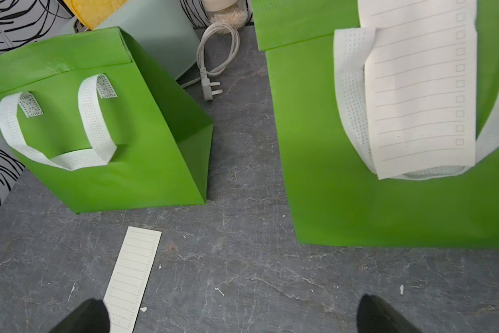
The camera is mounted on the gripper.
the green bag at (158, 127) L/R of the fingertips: Left.
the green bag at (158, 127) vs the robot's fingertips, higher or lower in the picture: Higher.
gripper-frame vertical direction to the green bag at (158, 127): Down.
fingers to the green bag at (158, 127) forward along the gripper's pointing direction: 0.242 meters.
